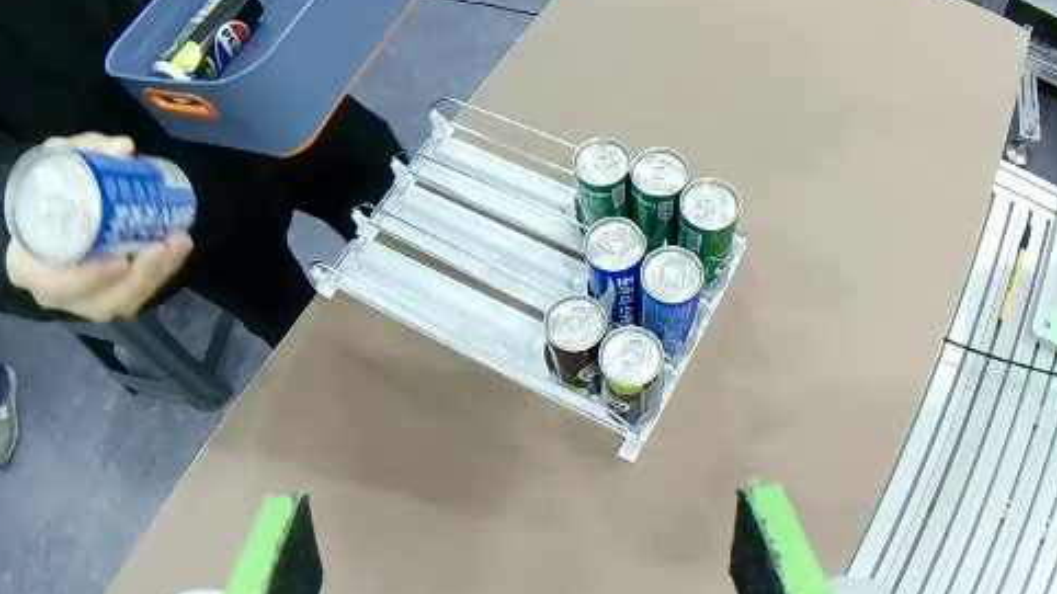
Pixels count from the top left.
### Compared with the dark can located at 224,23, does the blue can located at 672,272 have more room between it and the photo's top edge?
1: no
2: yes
2

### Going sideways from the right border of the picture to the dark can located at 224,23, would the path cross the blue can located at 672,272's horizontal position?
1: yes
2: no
1

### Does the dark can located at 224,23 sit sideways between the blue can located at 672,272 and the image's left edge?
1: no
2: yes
2

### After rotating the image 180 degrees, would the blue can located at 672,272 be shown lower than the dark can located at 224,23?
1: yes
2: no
2

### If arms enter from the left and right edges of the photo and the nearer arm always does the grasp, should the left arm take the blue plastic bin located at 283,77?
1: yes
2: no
1

